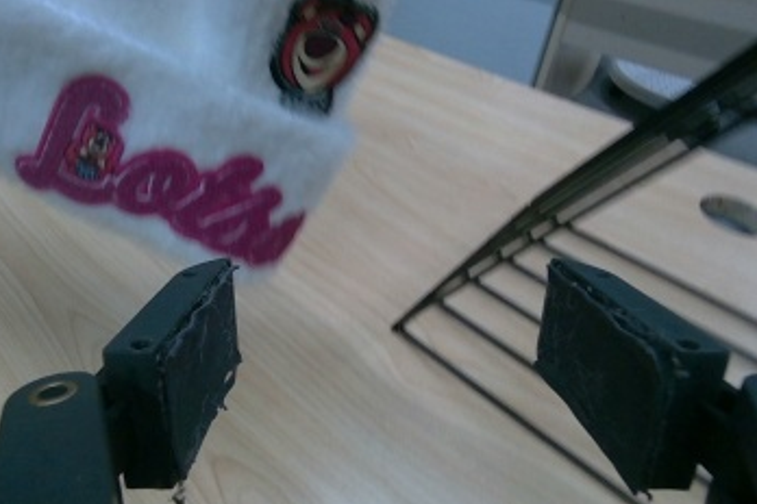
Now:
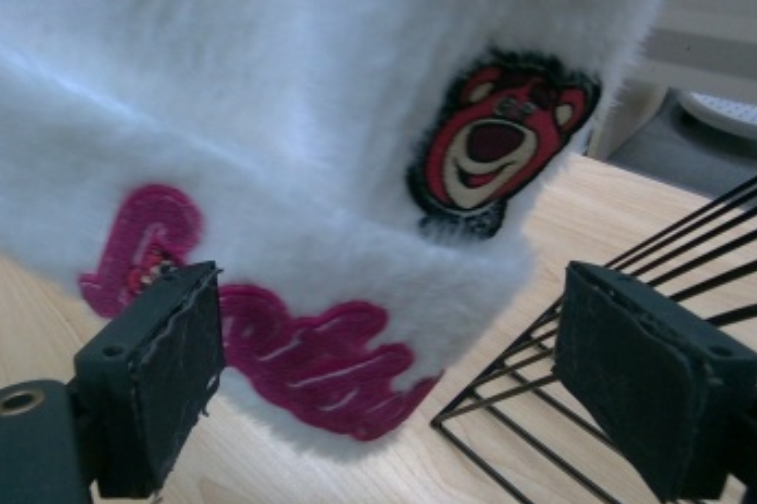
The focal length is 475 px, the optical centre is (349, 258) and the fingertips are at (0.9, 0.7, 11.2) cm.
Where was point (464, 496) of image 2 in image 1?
[427, 394]
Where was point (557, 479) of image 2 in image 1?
[520, 377]
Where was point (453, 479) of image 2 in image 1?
[415, 378]
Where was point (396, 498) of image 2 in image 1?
[359, 399]
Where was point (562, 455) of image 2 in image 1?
[524, 353]
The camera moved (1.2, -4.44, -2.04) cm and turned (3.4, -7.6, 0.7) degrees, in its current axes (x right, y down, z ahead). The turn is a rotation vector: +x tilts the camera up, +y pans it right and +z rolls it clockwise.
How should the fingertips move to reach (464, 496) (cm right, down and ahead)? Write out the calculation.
Same point in image 1: (427, 394)
Lens distortion: small
Corrected for the turn = (427, 394) rotated by (-3.4, 7.6, -0.7) degrees = (498, 429)
Disparity in y = 429 − 496 = -67 px
Pixels from centre = 429 − 258 = 171 px
Depth = (focal length × move down − pixels from centre × move ahead) / disparity = (475 × (-4.44) − 171 × (-2.04)) / (-67) = (-2109 − (-348.84)) / (-67) = -1760.16 / (-67) = 26.3 cm
Right of the camera = (x − centre x) × depth / focal length = (464 − 349) × 26.3 / 475 = 6.4 cm
Down from the camera = (y − centre y) × depth / focal length = (496 − 258) × 26.3 / 475 = 13.2 cm
Offset = (right, down, depth) − fingertips = (6.4, 13.2, 26.3) − (0.9, 0.7, 11.2) = (5.5, 12.5, 15.1) cm
Between the fingers? no
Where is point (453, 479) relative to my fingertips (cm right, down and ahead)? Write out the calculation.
Same point in image 1: (415, 378)
Lens distortion: small
Corrected for the turn = (415, 378) rotated by (-3.4, 7.6, -0.7) degrees = (484, 411)
Disparity in y = 411 − 479 = -68 px
Pixels from centre = 411 − 258 = 153 px
Depth = (focal length × move down − pixels from centre × move ahead) / disparity = (475 × (-4.44) − 153 × (-2.04)) / (-68) = (-2109 − (-312.12)) / (-68) = -1796.88 / (-68) = 26.4 cm
Right of the camera ≈ 5.9 cm
Down from the camera ≈ 12.5 cm
Offset = (right, down, depth) − fingertips = (5.9, 12.5, 26.4) − (0.9, 0.7, 11.2) = (5.0, 11.8, 15.2) cm
Between the fingers? no
